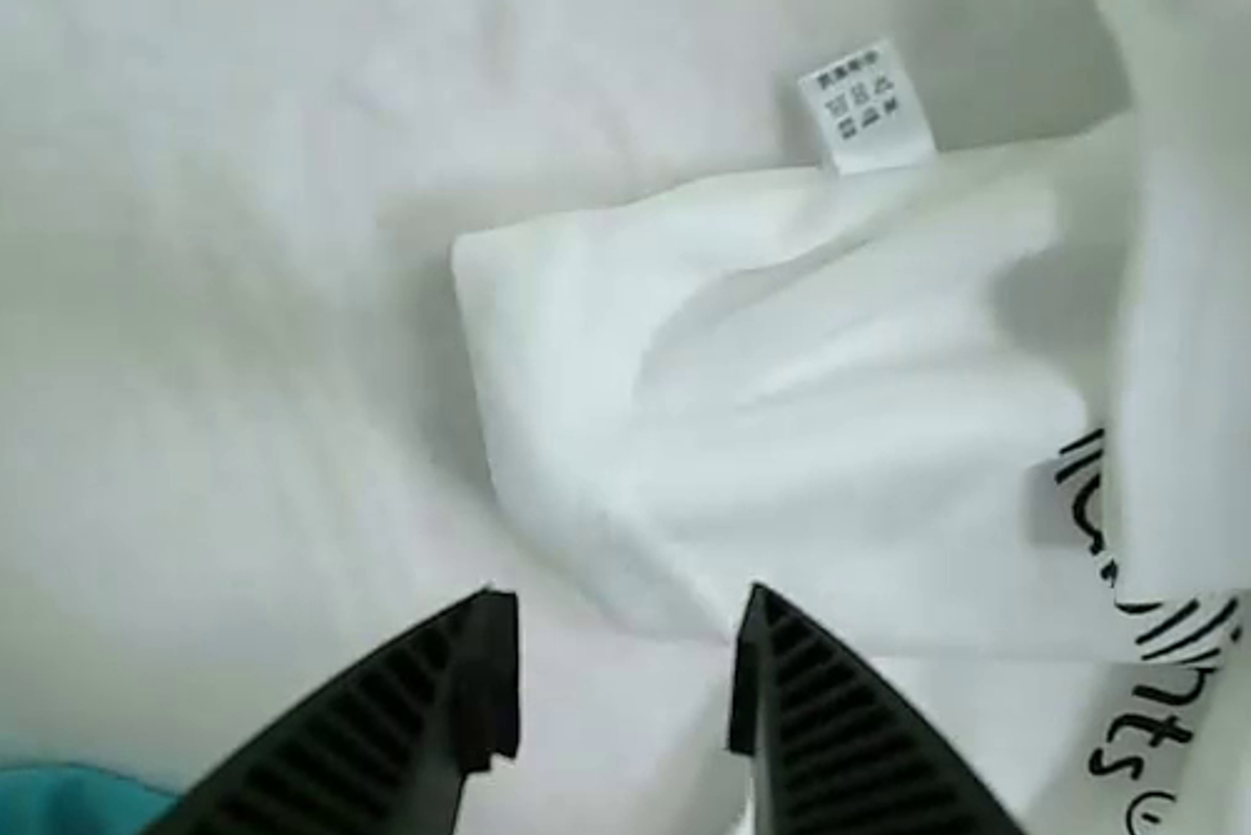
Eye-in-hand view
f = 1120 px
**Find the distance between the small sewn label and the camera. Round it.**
I'd estimate 16 cm.

